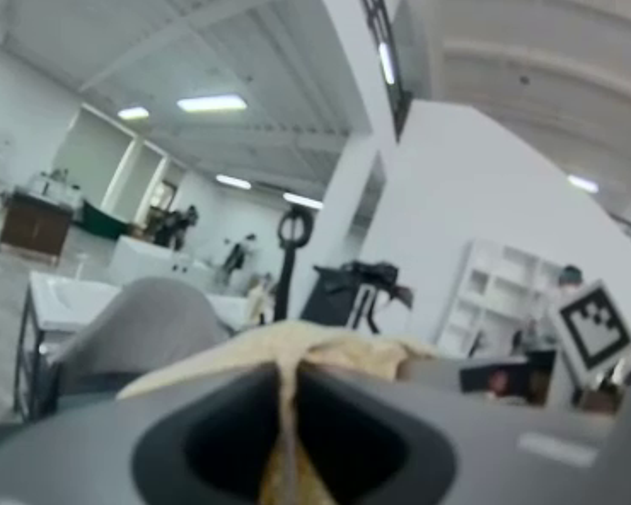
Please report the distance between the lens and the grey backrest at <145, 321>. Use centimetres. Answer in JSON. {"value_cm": 57.4}
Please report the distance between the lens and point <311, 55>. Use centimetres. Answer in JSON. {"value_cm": 180.6}
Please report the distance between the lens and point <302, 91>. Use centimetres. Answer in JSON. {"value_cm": 233.2}
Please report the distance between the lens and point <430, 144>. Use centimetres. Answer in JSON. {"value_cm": 305.6}
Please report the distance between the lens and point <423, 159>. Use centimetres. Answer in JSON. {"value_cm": 304.1}
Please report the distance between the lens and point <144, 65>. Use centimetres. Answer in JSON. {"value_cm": 243.3}
